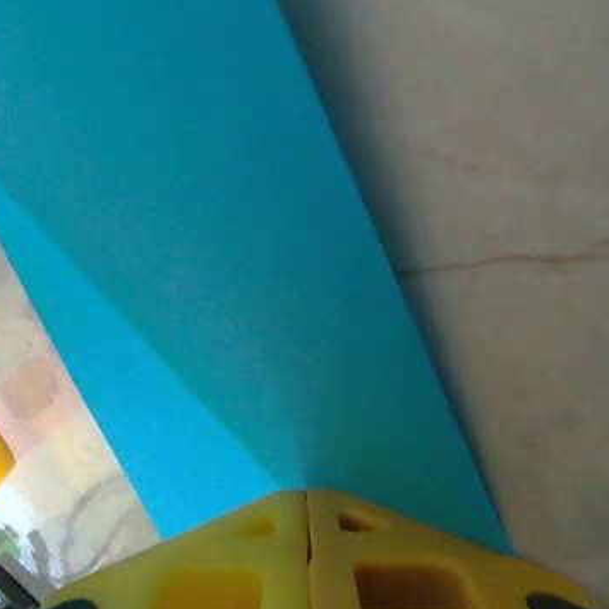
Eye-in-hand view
What is the lateral distance, with direction, from the gripper tips to the paper located at (153, 151), in cm? A rough figure will do.
Left: 2 cm.

How far into the scene is the paper located at (153, 151), counting from the camera, in cm? A rough figure will do.
About 7 cm.

